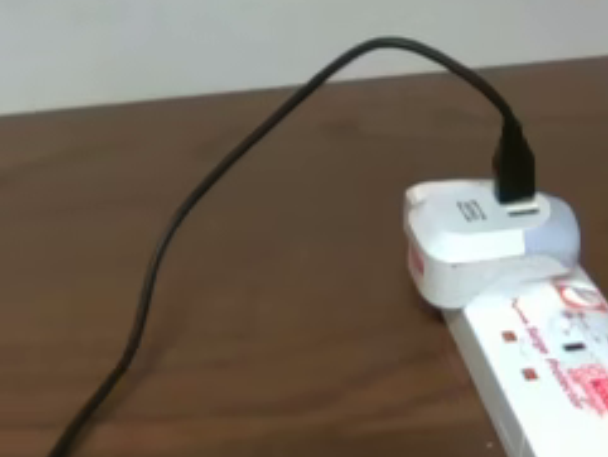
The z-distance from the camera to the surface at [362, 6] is 23.6 inches.
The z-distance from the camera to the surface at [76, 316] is 15.5 inches.
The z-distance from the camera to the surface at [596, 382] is 12.0 inches.
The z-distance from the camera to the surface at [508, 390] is 12.1 inches.
